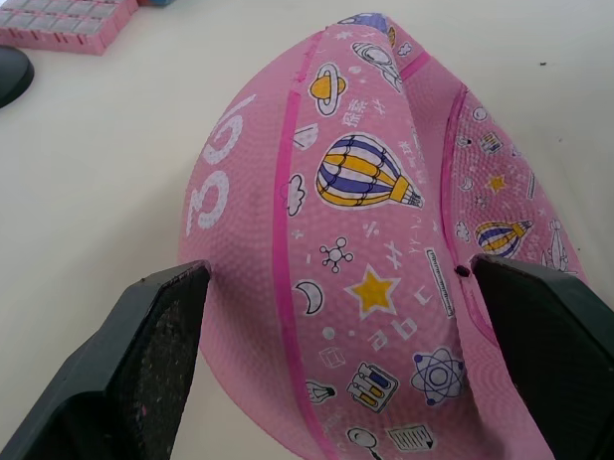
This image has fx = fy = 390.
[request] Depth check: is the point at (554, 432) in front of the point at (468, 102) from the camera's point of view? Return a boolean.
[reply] true
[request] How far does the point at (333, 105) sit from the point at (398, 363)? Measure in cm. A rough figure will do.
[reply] About 6 centimeters.
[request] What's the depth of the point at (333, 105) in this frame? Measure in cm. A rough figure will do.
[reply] Approximately 9 centimeters.
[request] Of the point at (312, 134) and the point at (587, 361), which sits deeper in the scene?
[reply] The point at (312, 134) is the farther one.
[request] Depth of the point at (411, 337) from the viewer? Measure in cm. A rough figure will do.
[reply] That's 8 centimeters.
